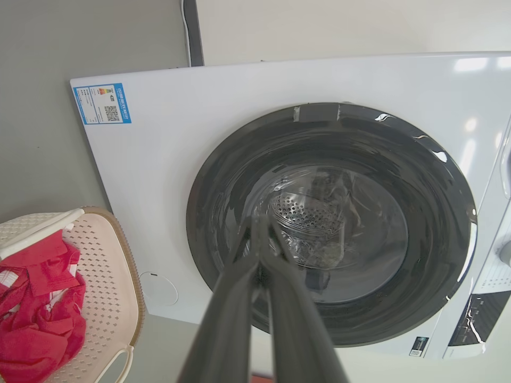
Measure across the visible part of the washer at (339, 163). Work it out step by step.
Physical span ≈ 54.3 cm
Edges: (337, 59), (345, 346)
Span in the image = √((345 − 337)² + (346 − 59)²) = 287 px
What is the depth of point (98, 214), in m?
0.418
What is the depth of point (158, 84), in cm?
45.0
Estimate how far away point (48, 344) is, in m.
0.395
